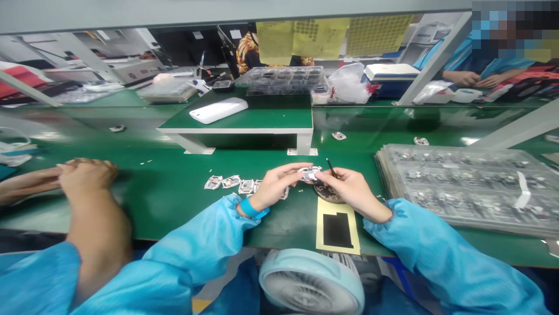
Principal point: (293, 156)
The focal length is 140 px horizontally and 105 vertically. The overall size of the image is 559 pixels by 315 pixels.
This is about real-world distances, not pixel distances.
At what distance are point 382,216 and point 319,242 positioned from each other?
14.2cm

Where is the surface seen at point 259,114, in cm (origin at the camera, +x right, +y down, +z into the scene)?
(-9.7, -15.8, 38.5)

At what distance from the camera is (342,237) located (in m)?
0.275

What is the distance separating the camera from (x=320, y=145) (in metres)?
0.949

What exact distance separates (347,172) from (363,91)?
63.2cm

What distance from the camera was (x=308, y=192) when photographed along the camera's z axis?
1.160 ft

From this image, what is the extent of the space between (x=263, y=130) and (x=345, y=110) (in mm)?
579

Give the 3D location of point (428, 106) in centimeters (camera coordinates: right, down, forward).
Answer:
(69.3, -34.2, 69.7)

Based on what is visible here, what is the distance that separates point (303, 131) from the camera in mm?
341

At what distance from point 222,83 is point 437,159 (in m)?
0.787

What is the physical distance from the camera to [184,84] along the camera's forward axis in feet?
2.603

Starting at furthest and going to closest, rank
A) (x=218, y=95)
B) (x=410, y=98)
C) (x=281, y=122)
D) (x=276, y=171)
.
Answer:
(x=410, y=98)
(x=218, y=95)
(x=281, y=122)
(x=276, y=171)

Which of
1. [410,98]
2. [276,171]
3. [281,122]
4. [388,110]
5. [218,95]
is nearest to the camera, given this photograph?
[276,171]

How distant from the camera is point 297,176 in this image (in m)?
0.253

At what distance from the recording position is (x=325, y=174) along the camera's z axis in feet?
0.891

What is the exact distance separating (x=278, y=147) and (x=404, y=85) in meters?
0.758

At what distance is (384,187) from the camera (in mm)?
347

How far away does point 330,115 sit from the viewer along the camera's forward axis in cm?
76.7

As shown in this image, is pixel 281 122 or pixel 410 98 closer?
pixel 281 122

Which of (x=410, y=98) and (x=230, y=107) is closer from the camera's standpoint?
(x=230, y=107)

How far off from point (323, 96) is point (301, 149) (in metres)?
0.477

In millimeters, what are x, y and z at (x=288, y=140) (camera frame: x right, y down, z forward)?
(-17, -75, 477)
